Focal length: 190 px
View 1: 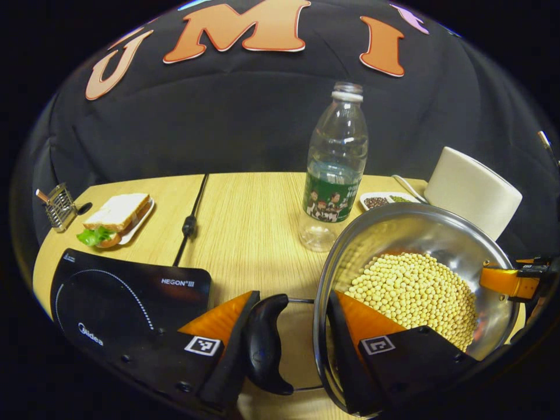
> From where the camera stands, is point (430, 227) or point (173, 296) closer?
Point (173, 296).
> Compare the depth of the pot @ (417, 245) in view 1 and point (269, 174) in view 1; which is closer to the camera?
The pot @ (417, 245) in view 1.
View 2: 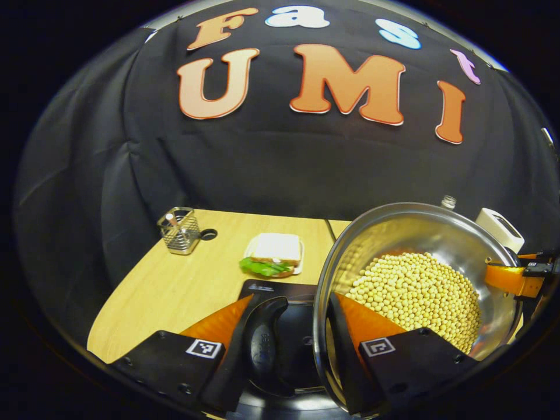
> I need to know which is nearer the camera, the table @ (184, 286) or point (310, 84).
The table @ (184, 286).
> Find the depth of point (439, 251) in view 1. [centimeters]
18.4 cm.
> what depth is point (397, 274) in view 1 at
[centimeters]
17.2 cm.
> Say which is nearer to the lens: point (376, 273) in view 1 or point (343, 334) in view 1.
Point (343, 334) in view 1.
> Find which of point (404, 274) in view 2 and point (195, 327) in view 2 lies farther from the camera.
Point (404, 274) in view 2.
